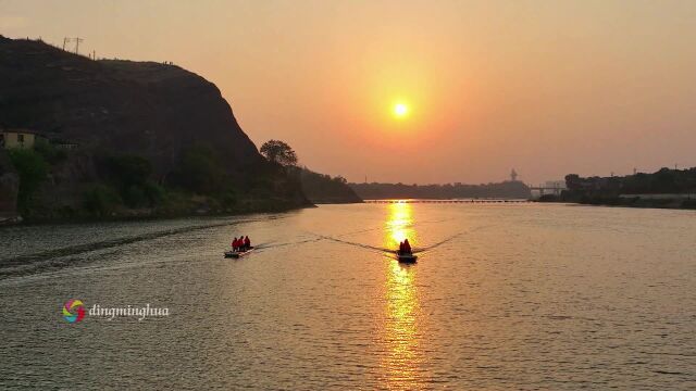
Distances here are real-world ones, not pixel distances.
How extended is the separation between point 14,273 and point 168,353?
113ft

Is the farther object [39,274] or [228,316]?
[39,274]

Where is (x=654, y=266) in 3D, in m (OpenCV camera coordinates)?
(38.45, 8.95, 72.75)

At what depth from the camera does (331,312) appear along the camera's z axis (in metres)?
44.7

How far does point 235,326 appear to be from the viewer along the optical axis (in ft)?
132

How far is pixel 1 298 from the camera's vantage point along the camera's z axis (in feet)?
154

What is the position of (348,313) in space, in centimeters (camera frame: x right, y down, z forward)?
(4, 906, 4450)

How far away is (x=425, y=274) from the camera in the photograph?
67562mm

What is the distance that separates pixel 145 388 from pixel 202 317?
592 inches

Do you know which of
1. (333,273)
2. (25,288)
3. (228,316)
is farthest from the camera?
(333,273)

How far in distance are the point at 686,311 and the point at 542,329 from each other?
1476 centimetres

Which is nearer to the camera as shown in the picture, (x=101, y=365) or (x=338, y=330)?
(x=101, y=365)

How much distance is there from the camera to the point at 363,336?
37.6 metres

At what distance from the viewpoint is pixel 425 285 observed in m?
59.3

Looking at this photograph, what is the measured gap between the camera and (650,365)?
31750 millimetres

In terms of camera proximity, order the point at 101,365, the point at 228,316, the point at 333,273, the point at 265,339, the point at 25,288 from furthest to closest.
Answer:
1. the point at 333,273
2. the point at 25,288
3. the point at 228,316
4. the point at 265,339
5. the point at 101,365

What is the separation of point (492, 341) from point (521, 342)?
5.85ft

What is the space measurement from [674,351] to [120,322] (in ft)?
118

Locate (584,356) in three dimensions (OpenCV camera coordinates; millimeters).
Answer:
(13602, 9287, 33312)

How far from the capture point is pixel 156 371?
3020cm

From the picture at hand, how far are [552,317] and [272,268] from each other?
120 feet

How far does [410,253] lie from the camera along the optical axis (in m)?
78.6
